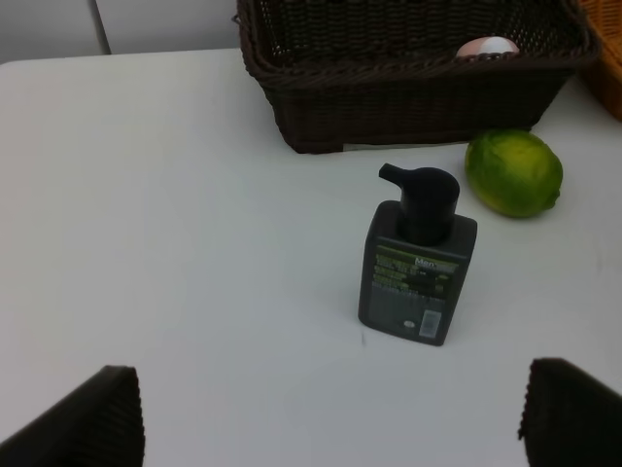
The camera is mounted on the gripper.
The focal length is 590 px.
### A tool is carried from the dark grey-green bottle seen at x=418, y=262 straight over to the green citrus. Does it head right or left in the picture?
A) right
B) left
A

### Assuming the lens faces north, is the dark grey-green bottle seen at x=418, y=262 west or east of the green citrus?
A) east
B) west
B

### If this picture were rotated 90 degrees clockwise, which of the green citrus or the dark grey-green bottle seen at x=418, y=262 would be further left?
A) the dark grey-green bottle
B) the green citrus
A

